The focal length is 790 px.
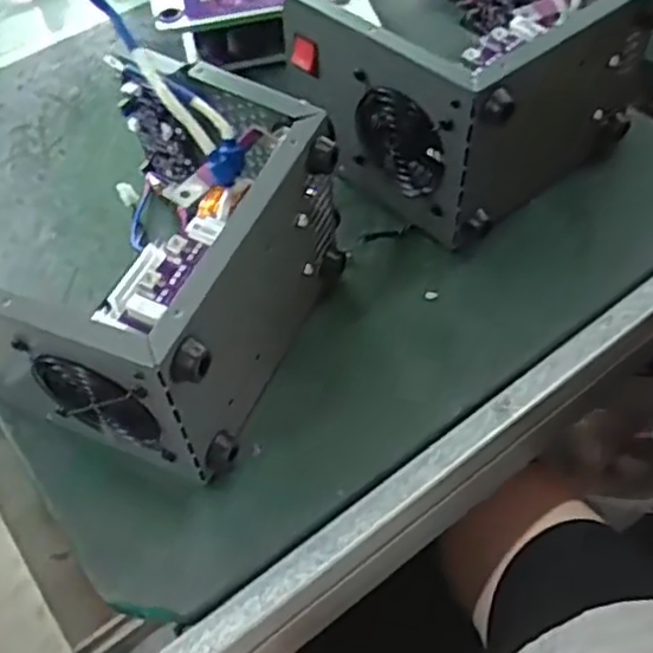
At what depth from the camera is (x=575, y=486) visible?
1.158m

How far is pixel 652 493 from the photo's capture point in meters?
1.178

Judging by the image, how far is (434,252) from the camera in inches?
24.86

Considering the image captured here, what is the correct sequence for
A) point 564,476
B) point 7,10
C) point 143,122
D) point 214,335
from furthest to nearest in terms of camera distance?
point 564,476 > point 7,10 > point 143,122 > point 214,335

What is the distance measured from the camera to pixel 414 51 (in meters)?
0.534

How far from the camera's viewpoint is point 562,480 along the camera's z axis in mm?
1141

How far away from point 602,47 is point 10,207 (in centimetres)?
49.9

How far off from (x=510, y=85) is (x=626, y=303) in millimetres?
194

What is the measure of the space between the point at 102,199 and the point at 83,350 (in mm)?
284

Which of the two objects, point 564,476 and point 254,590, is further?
point 564,476

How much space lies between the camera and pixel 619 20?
0.591 m

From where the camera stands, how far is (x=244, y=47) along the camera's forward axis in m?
0.747

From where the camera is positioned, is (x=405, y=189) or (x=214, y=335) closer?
(x=214, y=335)

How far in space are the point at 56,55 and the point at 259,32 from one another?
22.5 cm

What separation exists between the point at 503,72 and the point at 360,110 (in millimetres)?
128

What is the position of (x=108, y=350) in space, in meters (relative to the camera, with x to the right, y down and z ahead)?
(-0.114, 0.013, 0.410)

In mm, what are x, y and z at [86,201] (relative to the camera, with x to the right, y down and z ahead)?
(-206, -107, 671)

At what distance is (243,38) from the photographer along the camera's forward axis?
2.404ft

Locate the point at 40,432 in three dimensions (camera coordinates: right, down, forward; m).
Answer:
(-0.200, 0.074, 0.551)

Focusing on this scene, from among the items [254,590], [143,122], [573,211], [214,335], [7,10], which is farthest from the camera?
[7,10]

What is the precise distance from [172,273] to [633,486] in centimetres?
91.4

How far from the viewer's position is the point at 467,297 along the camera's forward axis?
0.612 m

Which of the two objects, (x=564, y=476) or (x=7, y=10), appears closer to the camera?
(x=7, y=10)
